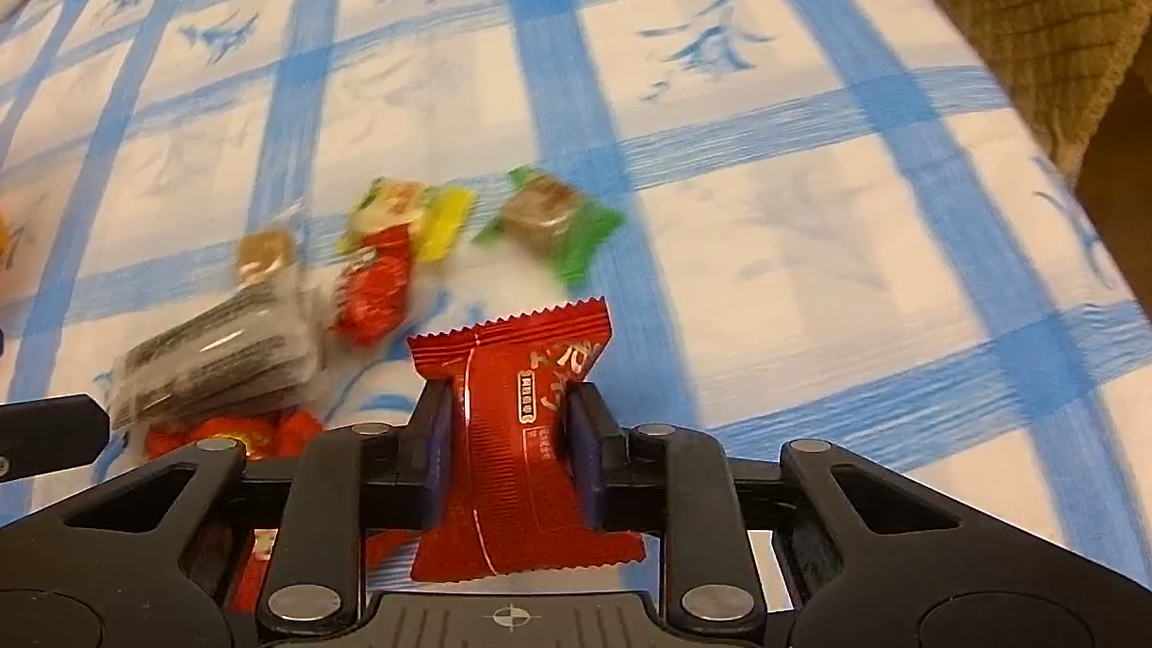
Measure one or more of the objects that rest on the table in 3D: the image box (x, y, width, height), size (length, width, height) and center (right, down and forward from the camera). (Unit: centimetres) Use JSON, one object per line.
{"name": "clear plastic package", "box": [108, 267, 212, 162], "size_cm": [7.5, 3.9, 2.5], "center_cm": [-11.0, 2.0, 20.2]}

